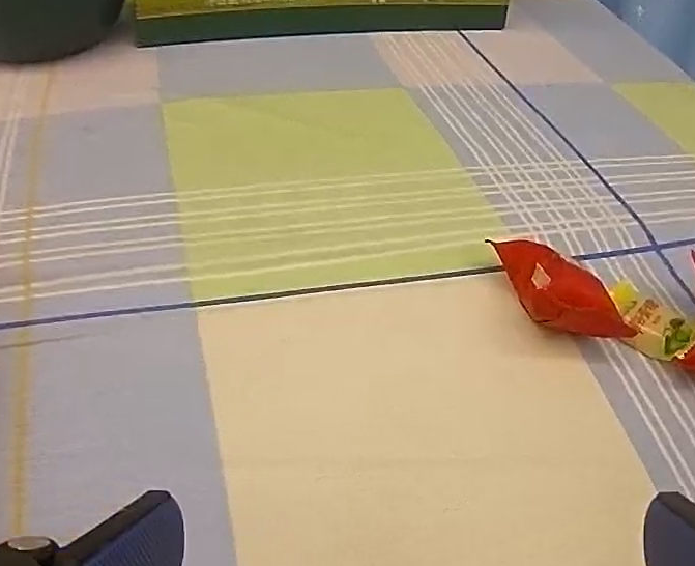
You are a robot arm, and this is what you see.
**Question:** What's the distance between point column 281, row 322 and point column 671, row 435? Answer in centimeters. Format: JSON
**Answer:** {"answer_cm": 15.9}

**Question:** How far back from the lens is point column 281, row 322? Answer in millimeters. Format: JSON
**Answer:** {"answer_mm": 307}

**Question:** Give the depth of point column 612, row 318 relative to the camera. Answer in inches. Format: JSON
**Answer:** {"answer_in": 11.6}

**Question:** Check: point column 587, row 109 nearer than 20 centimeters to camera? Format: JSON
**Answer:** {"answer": false}

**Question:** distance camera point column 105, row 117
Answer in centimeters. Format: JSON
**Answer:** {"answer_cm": 42.4}

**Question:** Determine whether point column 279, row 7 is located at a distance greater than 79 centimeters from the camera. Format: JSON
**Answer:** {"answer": false}

